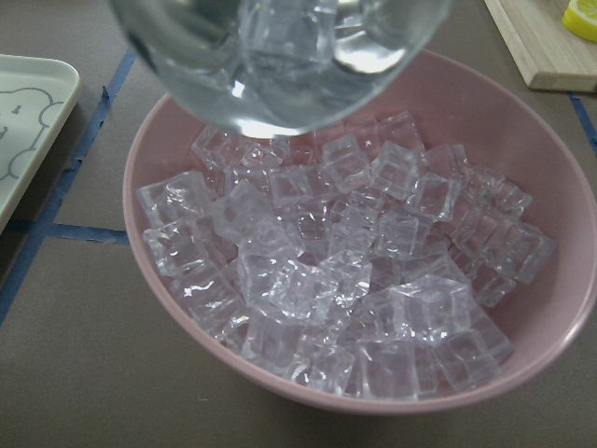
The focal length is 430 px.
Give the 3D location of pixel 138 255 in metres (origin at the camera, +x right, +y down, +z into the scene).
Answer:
(-0.058, 0.011, 0.157)

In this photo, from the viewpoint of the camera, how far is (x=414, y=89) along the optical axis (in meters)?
0.253

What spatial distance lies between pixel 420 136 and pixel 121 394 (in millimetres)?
216

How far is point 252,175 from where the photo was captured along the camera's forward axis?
231mm

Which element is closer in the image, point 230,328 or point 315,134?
point 230,328

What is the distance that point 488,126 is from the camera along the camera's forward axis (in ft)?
0.781

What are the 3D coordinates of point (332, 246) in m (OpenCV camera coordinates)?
(0.017, 0.010, 0.212)

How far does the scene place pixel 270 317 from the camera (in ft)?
0.594

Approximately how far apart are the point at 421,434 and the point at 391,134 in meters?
0.163

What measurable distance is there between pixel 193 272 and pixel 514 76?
1.217 ft

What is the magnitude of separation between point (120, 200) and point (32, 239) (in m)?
0.057

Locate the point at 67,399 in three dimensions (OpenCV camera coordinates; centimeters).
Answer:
(-11.5, 8.7, 21.6)

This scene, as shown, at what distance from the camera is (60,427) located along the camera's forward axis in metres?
0.208

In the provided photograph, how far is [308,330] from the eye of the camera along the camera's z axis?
18.1 cm

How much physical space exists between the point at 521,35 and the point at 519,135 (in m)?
0.259

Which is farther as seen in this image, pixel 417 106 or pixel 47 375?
pixel 417 106

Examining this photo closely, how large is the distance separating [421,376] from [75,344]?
0.179 m

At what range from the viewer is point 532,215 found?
21.9 centimetres

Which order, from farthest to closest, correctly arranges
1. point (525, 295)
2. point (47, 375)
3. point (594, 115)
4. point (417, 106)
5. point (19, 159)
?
point (594, 115) > point (19, 159) > point (417, 106) > point (47, 375) > point (525, 295)

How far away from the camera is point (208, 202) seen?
0.210 meters

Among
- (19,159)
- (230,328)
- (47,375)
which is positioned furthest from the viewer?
(19,159)

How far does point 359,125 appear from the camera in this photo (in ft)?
0.853

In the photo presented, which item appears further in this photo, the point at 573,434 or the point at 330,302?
the point at 573,434
